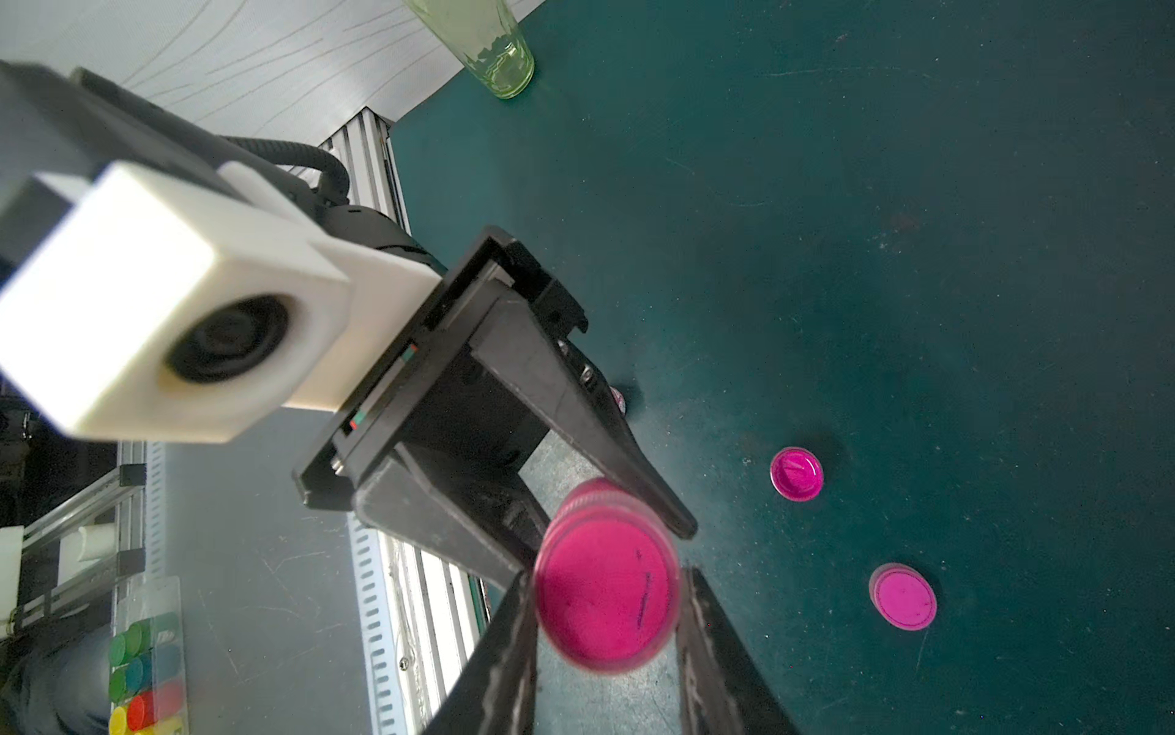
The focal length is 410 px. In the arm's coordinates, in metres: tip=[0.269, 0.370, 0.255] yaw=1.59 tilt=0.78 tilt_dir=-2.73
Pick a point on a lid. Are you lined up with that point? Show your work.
Lid: pixel (608, 592)
Going straight down, the gripper lands at: (600, 594)
Offset right in the picture: about 0.004 m
Offset up in the picture: about 0.002 m
Picture right, in the arm's axes = (cos(yaw), sin(yaw)) = (cos(1.59), sin(1.59)) = (-0.019, 1.000)
Picture up, in the arm's axes = (-sin(yaw), cos(yaw)) = (-1.000, -0.019)
Move = offset right * picture right + offset up * picture up = 0.004 * (-0.019, 1.000) + 0.002 * (-1.000, -0.019) = (-0.002, 0.004) m
Target = tip + move = (0.269, 0.370) + (-0.002, 0.004) = (0.267, 0.374) m
Distance to move = sqrt((-0.002)^2 + 0.004^2) = 0.004 m
Lined up (within 0.02 m)? 0.004 < 0.02, so yes
